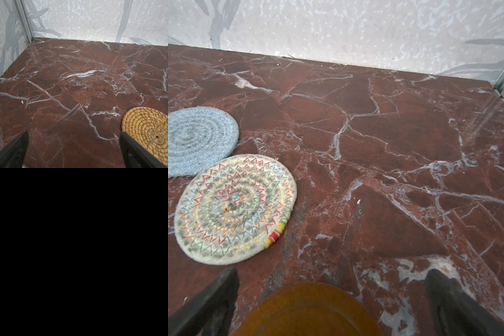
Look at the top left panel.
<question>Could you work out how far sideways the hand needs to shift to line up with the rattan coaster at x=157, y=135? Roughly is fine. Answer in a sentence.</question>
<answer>The off-center distance of the rattan coaster at x=157, y=135 from the gripper centerline is 14 cm right.</answer>
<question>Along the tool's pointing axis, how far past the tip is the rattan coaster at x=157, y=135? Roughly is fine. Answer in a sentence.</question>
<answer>Along the tool axis, the rattan coaster at x=157, y=135 sits beyond the tool tip by 4 cm.</answer>
